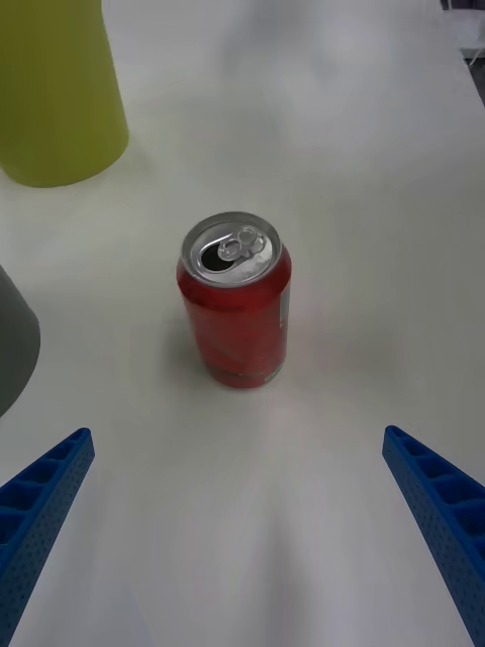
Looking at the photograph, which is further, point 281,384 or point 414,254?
point 414,254

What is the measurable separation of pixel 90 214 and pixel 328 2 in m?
0.592

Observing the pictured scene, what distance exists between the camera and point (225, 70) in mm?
575

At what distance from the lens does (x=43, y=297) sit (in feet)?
1.212

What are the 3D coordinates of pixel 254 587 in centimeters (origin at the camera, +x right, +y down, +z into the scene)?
(0.8, 15.8, 23.7)

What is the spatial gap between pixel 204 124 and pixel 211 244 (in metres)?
0.354

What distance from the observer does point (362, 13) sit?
64.4 centimetres

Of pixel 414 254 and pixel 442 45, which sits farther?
pixel 442 45

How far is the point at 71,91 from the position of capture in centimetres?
39.1

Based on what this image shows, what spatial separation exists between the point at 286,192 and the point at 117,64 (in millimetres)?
399

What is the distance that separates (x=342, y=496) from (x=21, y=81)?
44.2cm

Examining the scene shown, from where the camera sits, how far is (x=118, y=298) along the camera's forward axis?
0.362 metres

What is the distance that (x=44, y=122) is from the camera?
399mm

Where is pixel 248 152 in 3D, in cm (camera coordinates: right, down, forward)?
(0.8, -20.5, 46.8)

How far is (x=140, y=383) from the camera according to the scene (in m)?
0.315

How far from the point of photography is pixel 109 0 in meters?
0.743

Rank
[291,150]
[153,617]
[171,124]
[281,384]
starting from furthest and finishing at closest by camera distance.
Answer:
[171,124], [291,150], [281,384], [153,617]

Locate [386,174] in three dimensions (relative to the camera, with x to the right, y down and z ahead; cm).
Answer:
(15.9, -16.5, 43.1)

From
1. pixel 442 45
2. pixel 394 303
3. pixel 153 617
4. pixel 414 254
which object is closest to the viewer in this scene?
pixel 153 617

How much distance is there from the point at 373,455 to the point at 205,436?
11.9cm

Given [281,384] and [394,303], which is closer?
[281,384]

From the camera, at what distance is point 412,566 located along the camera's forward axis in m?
0.237

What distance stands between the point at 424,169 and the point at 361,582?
40.2 centimetres
